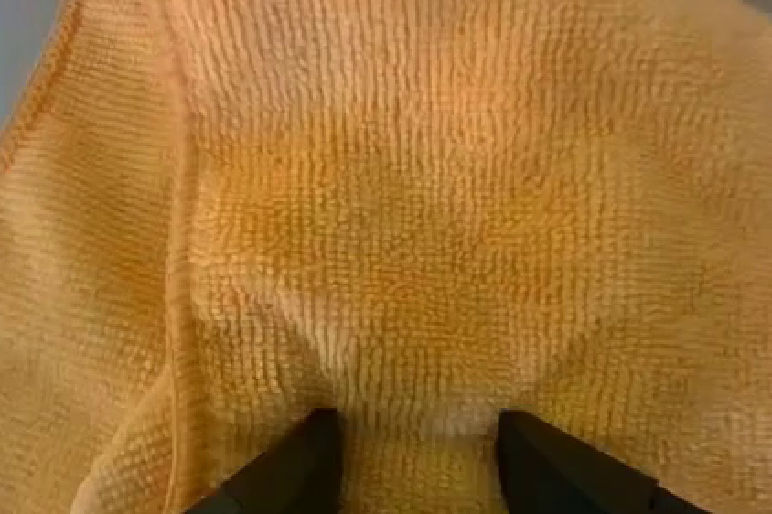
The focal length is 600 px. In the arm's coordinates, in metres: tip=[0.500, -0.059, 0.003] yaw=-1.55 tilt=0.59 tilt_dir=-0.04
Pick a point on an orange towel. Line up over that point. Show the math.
Orange towel: at (418, 211)
Spot straight below the gripper: (422, 437)
Offset right in the image: about -0.001 m
Offset up in the image: about 0.042 m
Image right, in the arm's axes = (cos(yaw), sin(yaw)) = (cos(-1.55), sin(-1.55)) = (0.021, -1.000)
Image up, in the arm's axes = (-sin(yaw), cos(yaw)) = (1.000, 0.021)
Move = offset right * image right + offset up * image up = -0.001 * (0.021, -1.000) + 0.042 * (1.000, 0.021) = (0.042, 0.002) m
Goal = tip + move = (0.500, -0.059) + (0.042, 0.002) = (0.542, -0.057) m
Distance to move = sqrt(0.042^2 + 0.002^2) = 0.042 m
Already lined up (within 0.02 m)? 0.042 >= 0.02, so no
